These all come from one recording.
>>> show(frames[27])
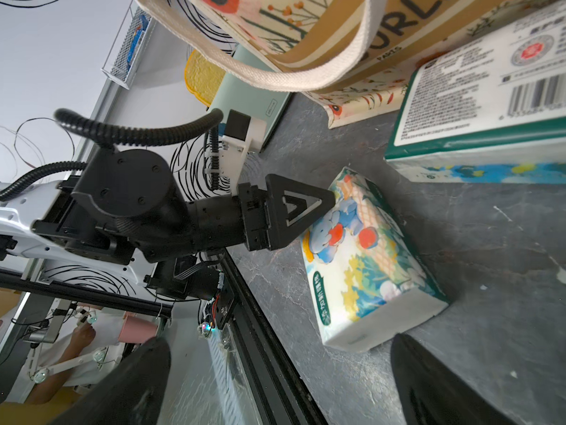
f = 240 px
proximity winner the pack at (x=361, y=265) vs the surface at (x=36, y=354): The pack at (x=361, y=265).
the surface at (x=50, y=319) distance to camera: 0.761 m.
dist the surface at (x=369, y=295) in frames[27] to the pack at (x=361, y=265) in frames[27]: 0.022 m.
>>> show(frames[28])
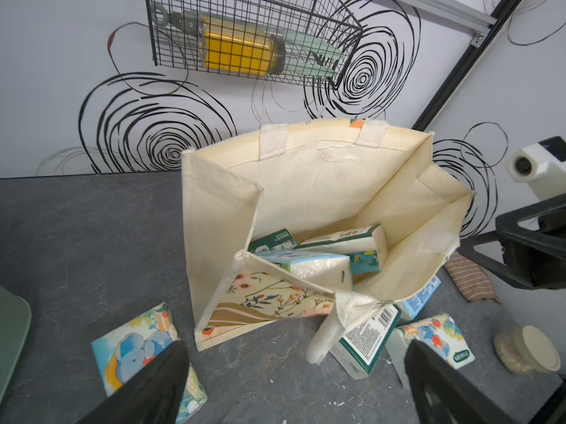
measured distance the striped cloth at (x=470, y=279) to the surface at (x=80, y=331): 0.817 m.
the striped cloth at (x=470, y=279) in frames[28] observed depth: 0.585 m.
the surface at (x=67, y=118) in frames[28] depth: 0.475 m.
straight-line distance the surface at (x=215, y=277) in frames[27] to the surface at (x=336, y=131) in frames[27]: 0.368 m.
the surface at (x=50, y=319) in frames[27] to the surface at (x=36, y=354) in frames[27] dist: 0.480 m.
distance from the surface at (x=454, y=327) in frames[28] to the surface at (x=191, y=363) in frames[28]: 0.485 m.
